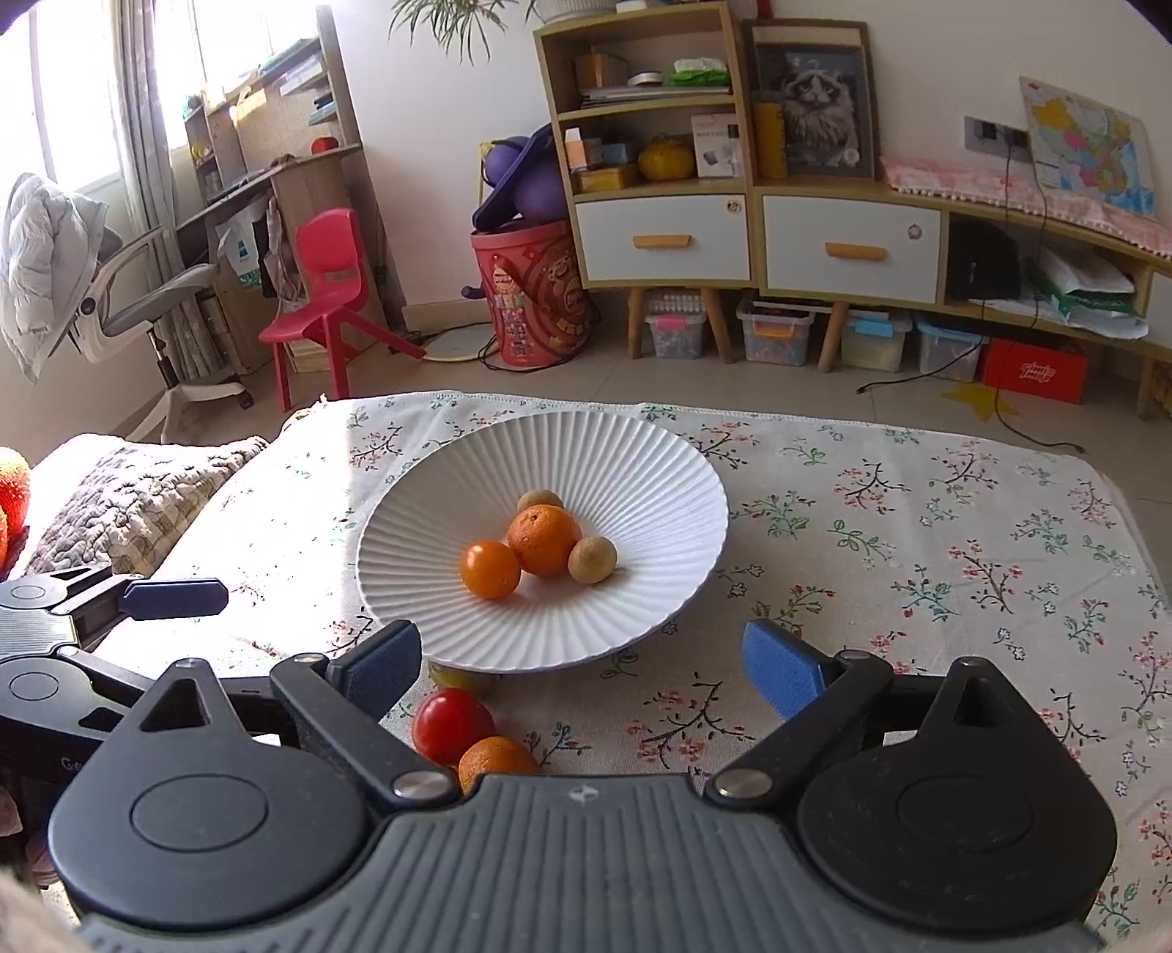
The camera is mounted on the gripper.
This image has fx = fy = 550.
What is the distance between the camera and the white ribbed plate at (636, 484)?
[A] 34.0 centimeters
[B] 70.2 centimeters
A
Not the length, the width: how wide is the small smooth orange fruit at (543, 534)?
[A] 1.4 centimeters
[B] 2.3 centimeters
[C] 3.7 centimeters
C
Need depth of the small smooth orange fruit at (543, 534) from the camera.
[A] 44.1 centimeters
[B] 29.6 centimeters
B
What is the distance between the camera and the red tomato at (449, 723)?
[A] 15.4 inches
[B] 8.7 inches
B
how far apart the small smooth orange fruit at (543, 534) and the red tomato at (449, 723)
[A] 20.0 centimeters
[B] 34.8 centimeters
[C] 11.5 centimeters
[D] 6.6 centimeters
C
